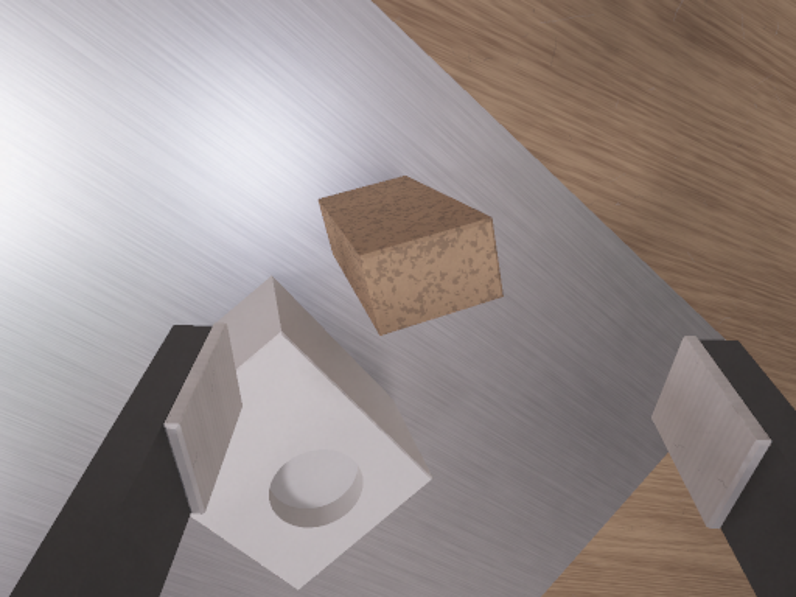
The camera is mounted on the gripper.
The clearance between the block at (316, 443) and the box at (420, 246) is 2.0 centimetres.
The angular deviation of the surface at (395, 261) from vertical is 90 degrees.
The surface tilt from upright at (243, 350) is 0 degrees.
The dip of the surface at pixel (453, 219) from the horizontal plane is 89 degrees.
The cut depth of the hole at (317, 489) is 0.8 centimetres.
